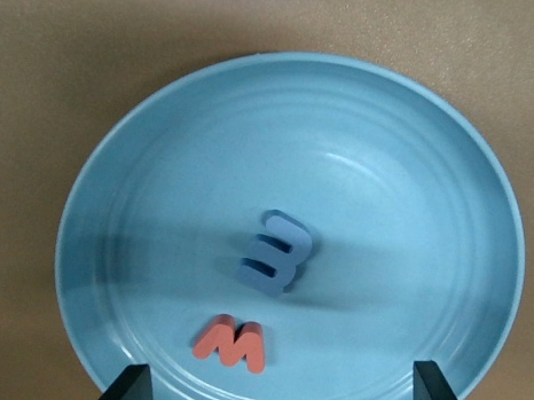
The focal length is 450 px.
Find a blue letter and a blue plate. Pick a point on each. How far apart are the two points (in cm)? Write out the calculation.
Blue letter: at (277, 255), depth ≈ 19.6 cm
Blue plate: at (471, 218), depth ≈ 19.9 cm
Offset across the image ≈ 8.8 cm
Depth offset = 19.9 - 19.6 = 0.3 cm
Straight-line distance = sqrt(offset across the image^2 + depth offset^2) = sqrt(8.8^2 + 0.3^2) = 8.8 cm
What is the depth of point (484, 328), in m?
0.206
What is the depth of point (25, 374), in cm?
22.2
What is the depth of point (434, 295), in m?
0.214
